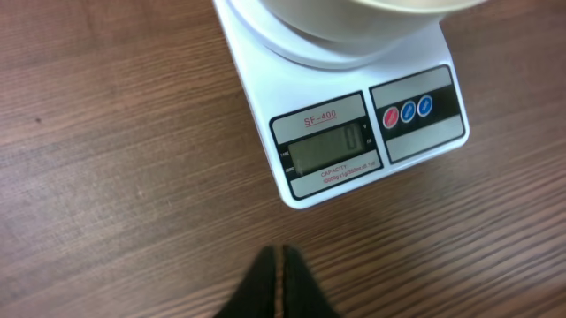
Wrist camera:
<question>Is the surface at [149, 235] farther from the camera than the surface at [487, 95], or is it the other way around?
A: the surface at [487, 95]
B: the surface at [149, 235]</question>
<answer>A</answer>
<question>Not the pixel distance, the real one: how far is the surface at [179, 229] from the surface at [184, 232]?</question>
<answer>0.4cm</answer>
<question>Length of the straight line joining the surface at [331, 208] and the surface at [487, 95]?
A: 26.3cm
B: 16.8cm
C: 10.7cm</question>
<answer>B</answer>
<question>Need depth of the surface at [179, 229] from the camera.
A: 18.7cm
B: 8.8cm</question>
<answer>A</answer>
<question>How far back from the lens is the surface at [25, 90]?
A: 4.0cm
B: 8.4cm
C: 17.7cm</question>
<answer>C</answer>
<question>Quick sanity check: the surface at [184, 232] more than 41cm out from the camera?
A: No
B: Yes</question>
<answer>A</answer>
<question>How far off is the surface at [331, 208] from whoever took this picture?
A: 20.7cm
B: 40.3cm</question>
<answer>A</answer>
